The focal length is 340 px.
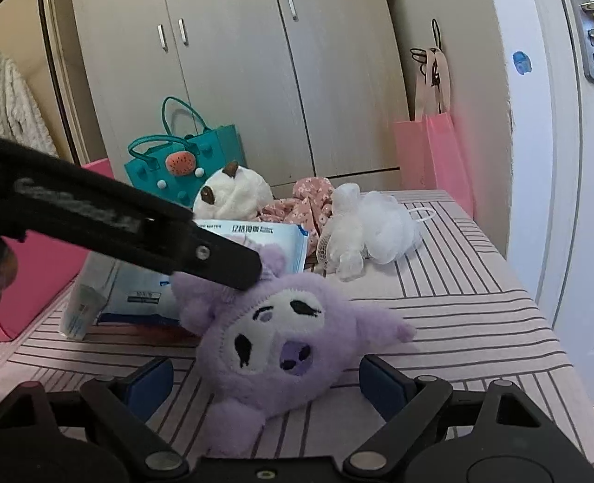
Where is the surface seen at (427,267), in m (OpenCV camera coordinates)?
(0.098, 0.017, 0.244)

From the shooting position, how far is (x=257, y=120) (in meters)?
1.082

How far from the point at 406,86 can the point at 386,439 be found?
1218 millimetres

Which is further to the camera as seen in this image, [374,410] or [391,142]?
[391,142]

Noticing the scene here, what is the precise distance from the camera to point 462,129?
26.75 inches

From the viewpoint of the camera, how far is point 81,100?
115.3 centimetres

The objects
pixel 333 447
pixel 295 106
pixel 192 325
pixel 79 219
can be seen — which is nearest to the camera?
pixel 79 219

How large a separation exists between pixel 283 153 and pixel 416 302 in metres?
0.987

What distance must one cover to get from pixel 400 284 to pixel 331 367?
109mm

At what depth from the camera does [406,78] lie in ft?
3.430

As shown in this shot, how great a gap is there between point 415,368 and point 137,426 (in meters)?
0.136

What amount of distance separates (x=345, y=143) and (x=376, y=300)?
3.239ft

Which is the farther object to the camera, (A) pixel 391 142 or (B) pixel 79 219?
(A) pixel 391 142

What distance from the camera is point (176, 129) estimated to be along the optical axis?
3.538ft

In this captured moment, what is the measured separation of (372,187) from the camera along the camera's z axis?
1183 millimetres

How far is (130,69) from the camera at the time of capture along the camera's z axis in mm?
984

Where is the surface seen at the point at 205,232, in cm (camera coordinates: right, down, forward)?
(-3.1, -0.3, 11.5)

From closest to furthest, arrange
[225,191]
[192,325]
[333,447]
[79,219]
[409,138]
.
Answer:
[79,219]
[333,447]
[192,325]
[225,191]
[409,138]

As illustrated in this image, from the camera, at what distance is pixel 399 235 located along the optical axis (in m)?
0.230

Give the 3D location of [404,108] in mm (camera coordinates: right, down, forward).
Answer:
(370, -458, 1078)

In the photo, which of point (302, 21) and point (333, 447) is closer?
point (333, 447)

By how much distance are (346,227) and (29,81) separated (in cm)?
153.5

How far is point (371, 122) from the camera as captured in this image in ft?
3.602
